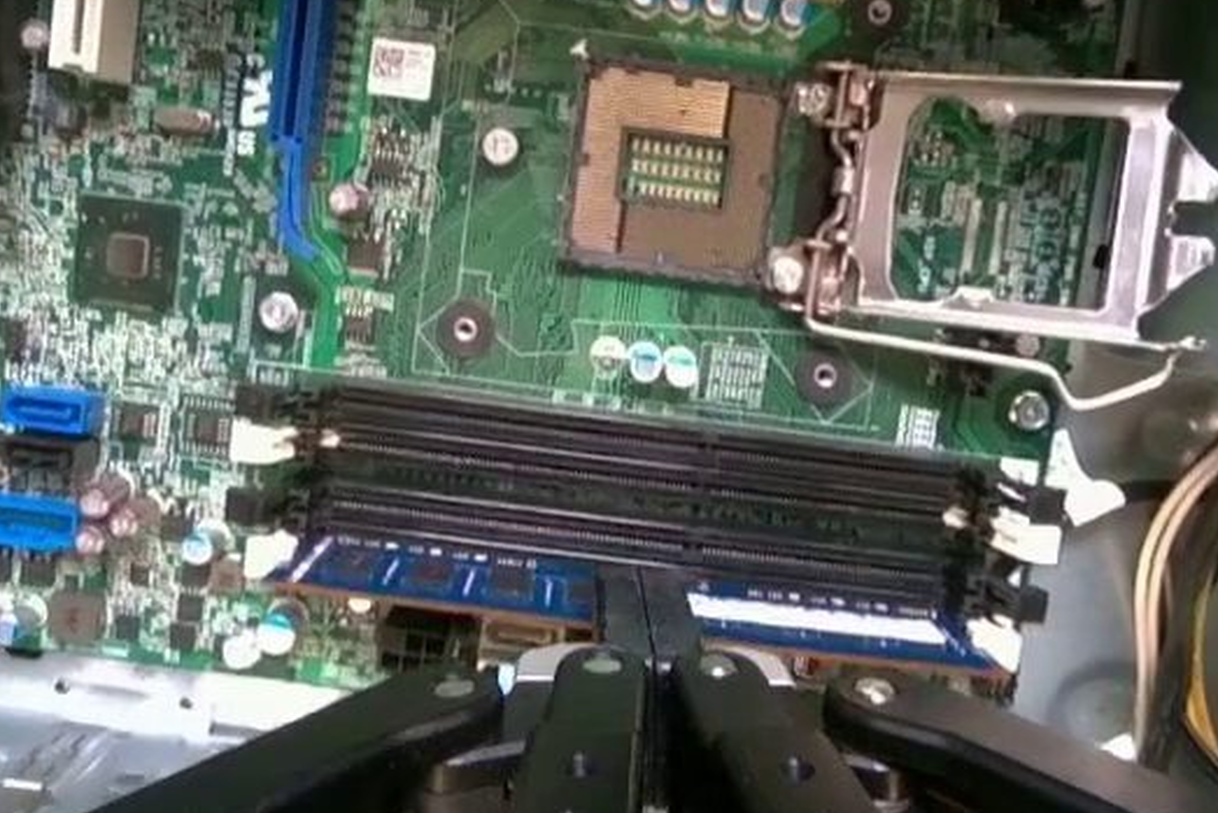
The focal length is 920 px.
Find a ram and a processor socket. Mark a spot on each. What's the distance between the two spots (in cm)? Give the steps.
Ram: at (455, 585), depth ≈ 17.4 cm
Processor socket: at (681, 164), depth ≈ 18.8 cm
Gap across the image ≈ 9.3 cm
Depth gap = 18.8 - 17.4 = 1.4 cm
Distance = sqrt(gap across the image^2 + depth gap^2) = sqrt(9.3^2 + 1.4^2) = 9.4 cm
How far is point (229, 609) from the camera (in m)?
0.196
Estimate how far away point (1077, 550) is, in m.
0.204
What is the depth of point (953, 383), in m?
0.192
